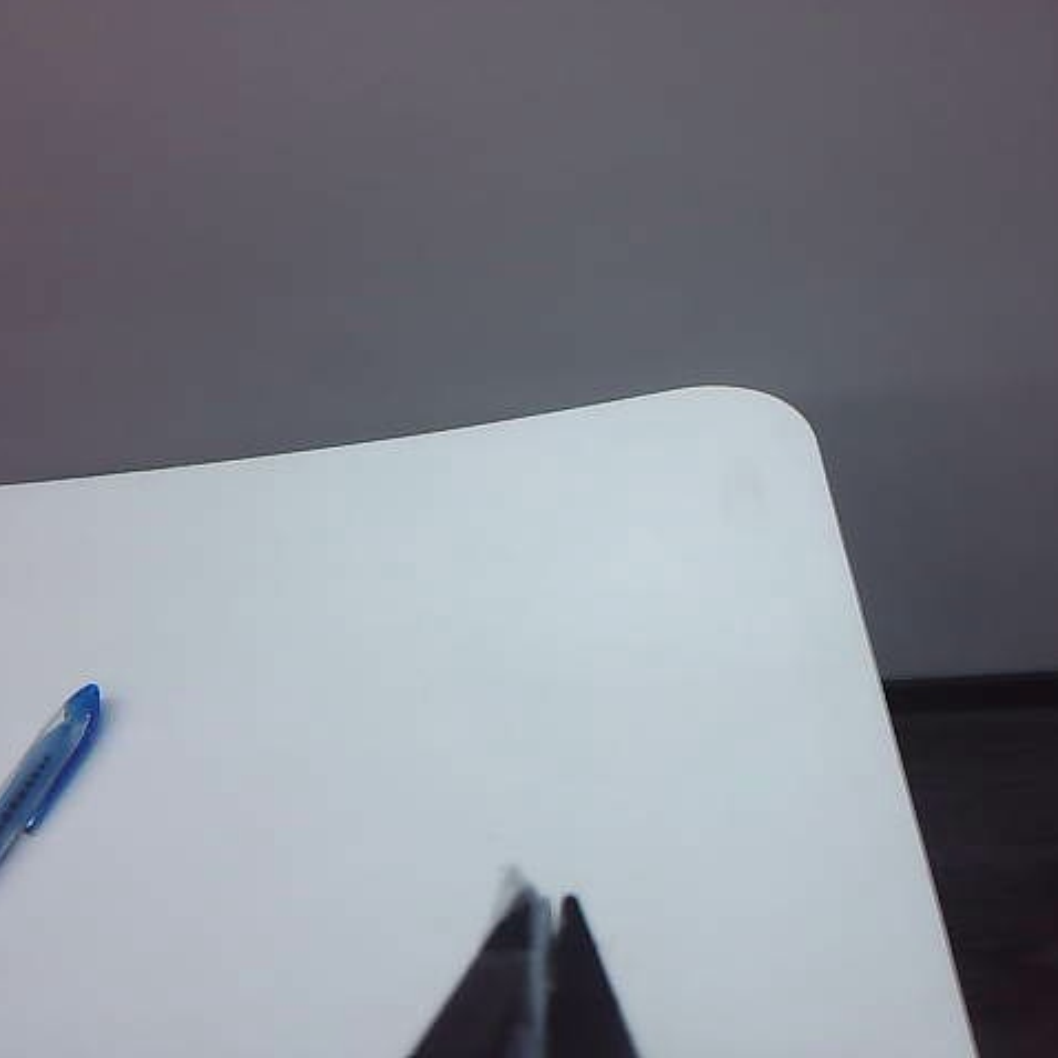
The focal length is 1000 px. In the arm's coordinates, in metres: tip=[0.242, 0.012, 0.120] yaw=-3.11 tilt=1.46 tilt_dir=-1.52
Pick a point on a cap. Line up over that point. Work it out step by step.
Cap: pixel (58, 751)
Going straight down, the gripper lands: below the image
Offset right in the image ≈ -0.211 m
Offset up in the image ≈ 0.164 m
Image right, in the arm's axes = (cos(yaw), sin(yaw)) = (cos(-3.11), sin(-3.11)) = (-1.000, -0.032)
Image up, in the arm's axes = (-sin(yaw), cos(yaw)) = (0.032, -1.000)
Move = offset right × image right + offset up × image up = -0.211 × (-1.000, -0.032) + 0.164 × (0.032, -1.000) = (0.216, -0.157) m
Target = tip + move = (0.242, 0.012) + (0.216, -0.157) = (0.458, -0.145) m
Length of the move = √(0.216² + (-0.157)²) = 0.267 m
Already lined up (within 0.02 m)? 0.267 ≥ 0.02, so no
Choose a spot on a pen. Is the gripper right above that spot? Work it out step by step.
Pen: pixel (12, 811)
Going straight down, the gripper lands: below the image
Offset right in the image ≈ -0.217 m
Offset up in the image ≈ 0.142 m
Image right, in the arm's axes = (cos(yaw), sin(yaw)) = (cos(-3.11), sin(-3.11)) = (-1.000, -0.032)
Image up, in the arm's axes = (-sin(yaw), cos(yaw)) = (0.032, -1.000)
Move = offset right × image right + offset up × image up = -0.217 × (-1.000, -0.032) + 0.142 × (0.032, -1.000) = (0.222, -0.135) m
Target = tip + move = (0.242, 0.012) + (0.222, -0.135) = (0.464, -0.123) m
Length of the move = √(0.222² + (-0.135)²) = 0.260 m
Lined up (within 0.02 m)? 0.260 ≥ 0.02, so no
